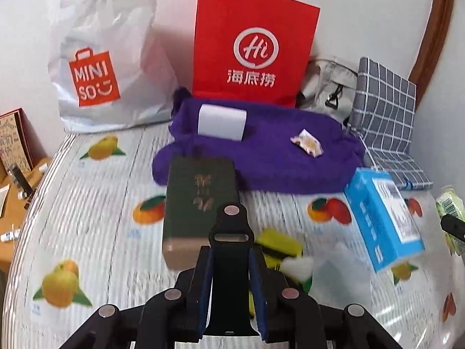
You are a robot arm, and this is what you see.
> To get to the purple fuzzy cloth seen at (262, 150), must the blue box seen at (382, 217) move right or left in the picture?
Left
> The dark green box seen at (198, 207) is where the fruit-print bed cover seen at (92, 217) has to end up. Which way does it move, left or right?
Right
> Someone wants to drag the blue box seen at (382, 217) to the red paper bag seen at (251, 47). Do they drag it right or left in the picture?
Left
> Answer down or up: on screen, which way is the purple fuzzy cloth seen at (262, 150) from the fruit-print bed cover seen at (92, 217)?
Up
> If the robot picked up the dark green box seen at (198, 207), which way would it have to carry it in the image to reach the white sponge block seen at (221, 122), down or up?
Up
> how far and which way, in camera directions (left/right, up/down, forward/back), is the dark green box seen at (198, 207) from the small patterned packet seen at (308, 143)?
Left: 7.2 in / down: 4.5 in / back: 7.2 in
